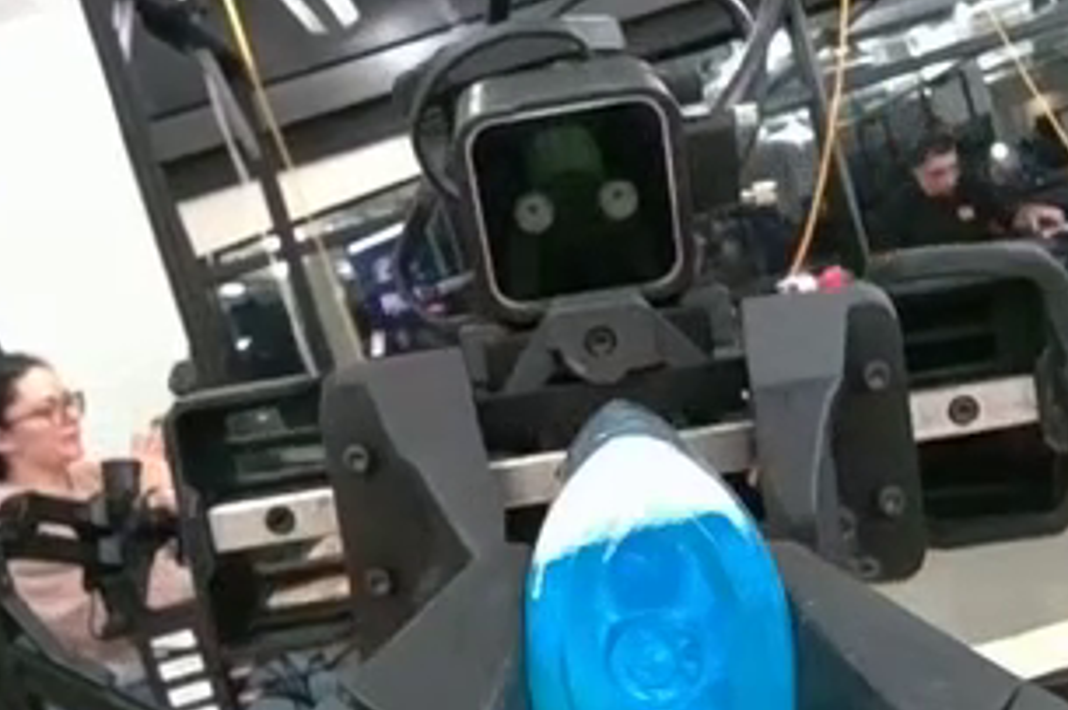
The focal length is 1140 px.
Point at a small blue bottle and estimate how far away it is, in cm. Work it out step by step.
Pixel: (656, 613)
Endpoints: (526, 636), (789, 636)
Size in the image = 789 - 526 = 263 px
True size ≈ 2.0 cm
Distance = focal length · true size / size in the image = 1140 · 2.0 / 263 = 8.7 cm
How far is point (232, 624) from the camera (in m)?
0.242
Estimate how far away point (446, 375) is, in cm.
21.4
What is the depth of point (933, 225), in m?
4.604
